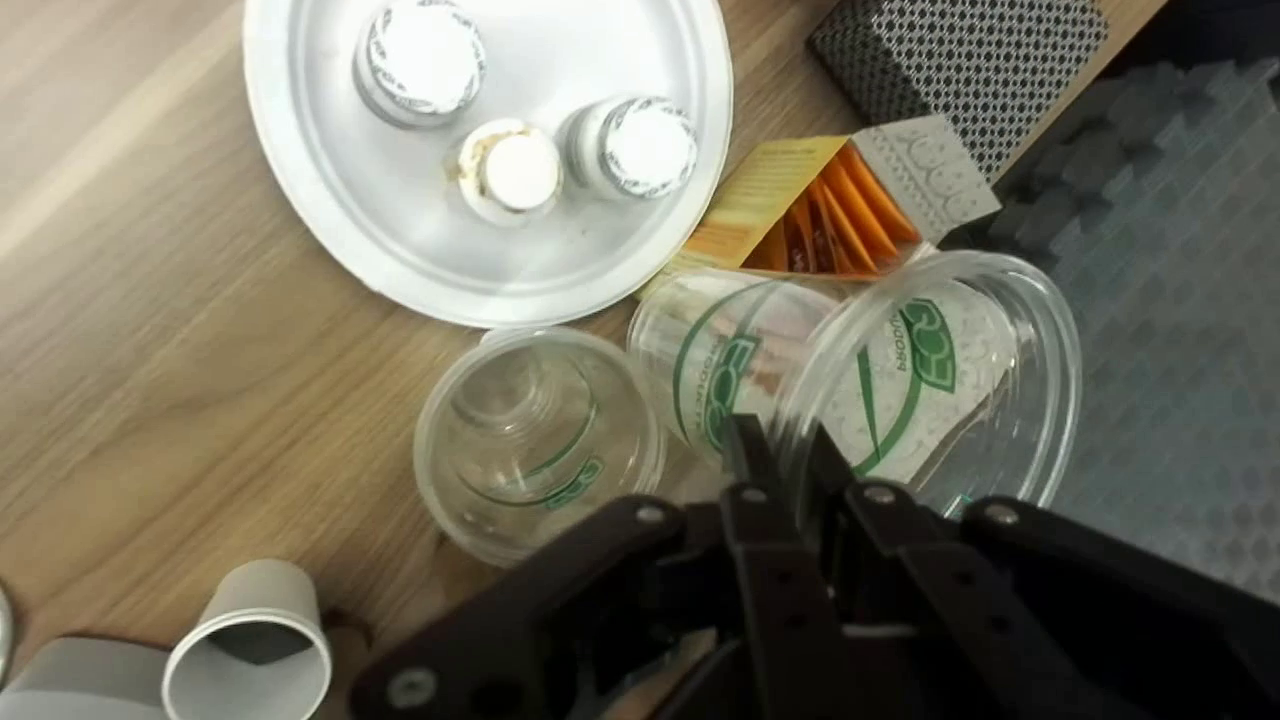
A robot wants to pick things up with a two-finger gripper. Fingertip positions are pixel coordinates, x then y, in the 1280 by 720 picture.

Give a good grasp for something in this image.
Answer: [[496, 92], [502, 252]]

